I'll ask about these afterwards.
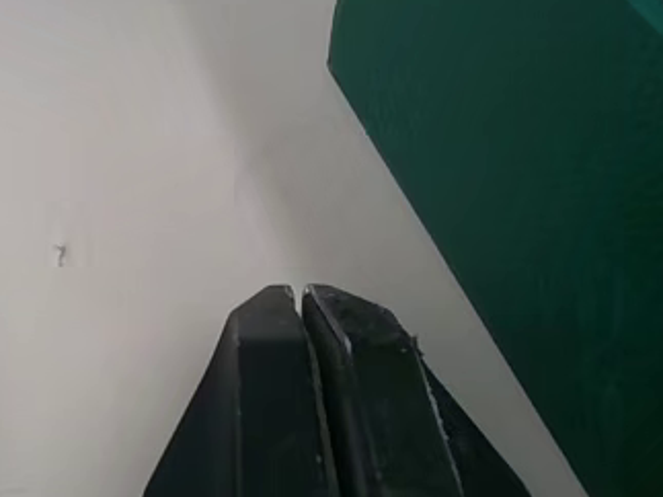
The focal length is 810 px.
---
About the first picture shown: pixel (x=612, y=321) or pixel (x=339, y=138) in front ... pixel (x=612, y=321)
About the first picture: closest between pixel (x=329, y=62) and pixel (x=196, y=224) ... pixel (x=196, y=224)
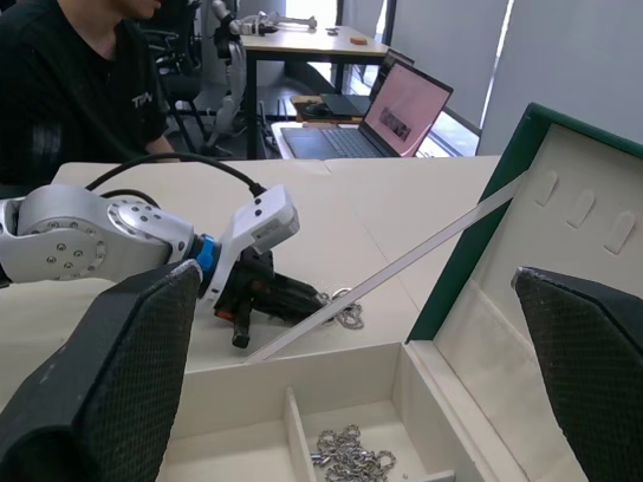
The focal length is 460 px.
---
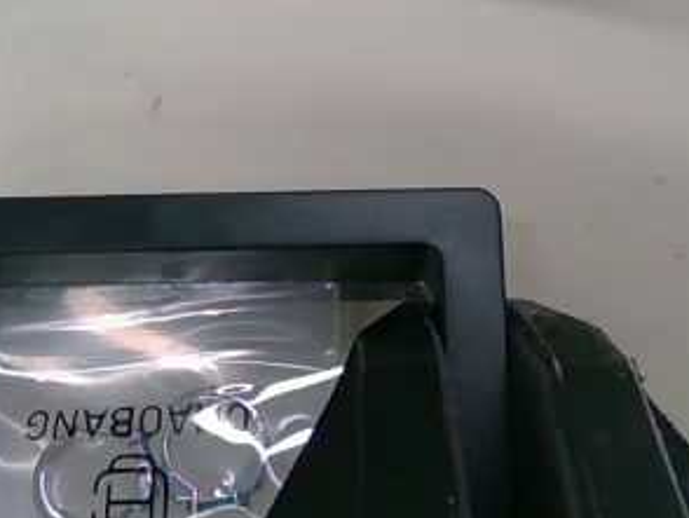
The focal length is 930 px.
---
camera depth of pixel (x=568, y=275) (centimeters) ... 10.7
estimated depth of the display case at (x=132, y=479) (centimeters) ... 9.3
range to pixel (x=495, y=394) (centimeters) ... 8.2
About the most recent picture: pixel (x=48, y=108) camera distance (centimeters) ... 12.3
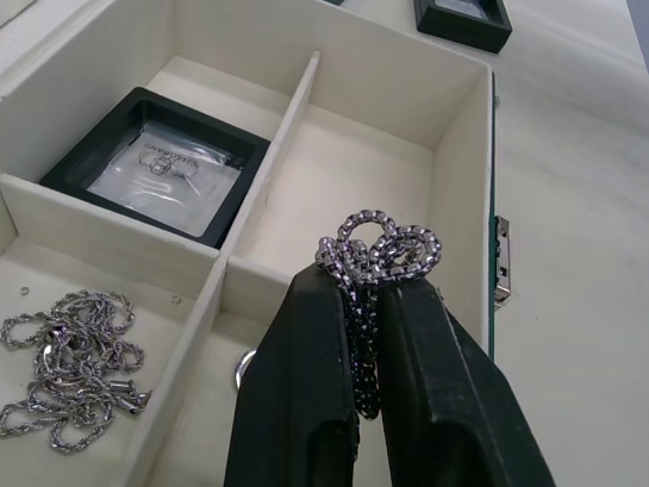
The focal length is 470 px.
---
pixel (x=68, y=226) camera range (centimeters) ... 15.0
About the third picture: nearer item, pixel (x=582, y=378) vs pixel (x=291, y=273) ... pixel (x=582, y=378)
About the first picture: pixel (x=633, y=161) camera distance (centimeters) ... 8.3
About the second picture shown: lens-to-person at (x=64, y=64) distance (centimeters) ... 83.9
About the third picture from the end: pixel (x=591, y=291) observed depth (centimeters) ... 8.0
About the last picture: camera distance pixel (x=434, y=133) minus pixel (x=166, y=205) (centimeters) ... 6.7
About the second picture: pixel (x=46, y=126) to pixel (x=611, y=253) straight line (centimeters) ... 92.2
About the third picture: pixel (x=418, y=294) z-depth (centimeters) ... 9.6
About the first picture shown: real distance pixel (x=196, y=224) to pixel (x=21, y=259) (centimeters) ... 2.7
